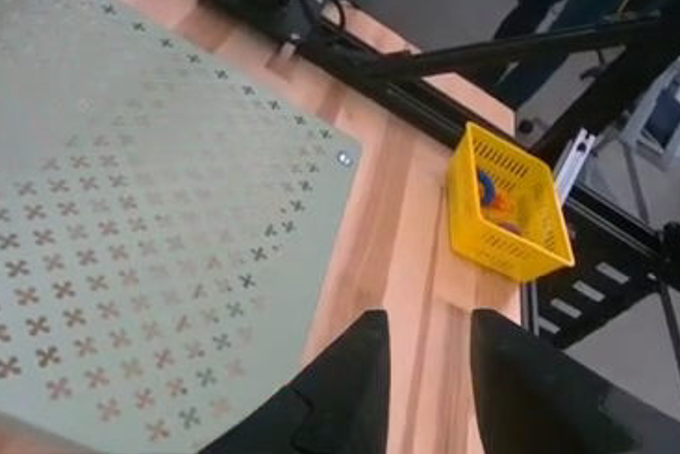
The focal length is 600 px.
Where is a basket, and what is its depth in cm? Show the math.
Location: (530, 252)
Edges: (447, 180), (568, 238)
Span in pixels = √((568 − 447)² + (238 − 180)²) = 134 px
Physical span ≈ 13.3 cm
Depth = focal length × physical span ÷ span in pixels = 600 × 13.3 ÷ 134 = 59.6 cm
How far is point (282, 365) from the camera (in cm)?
23.0
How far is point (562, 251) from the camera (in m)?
0.581
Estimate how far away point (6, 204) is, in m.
0.211
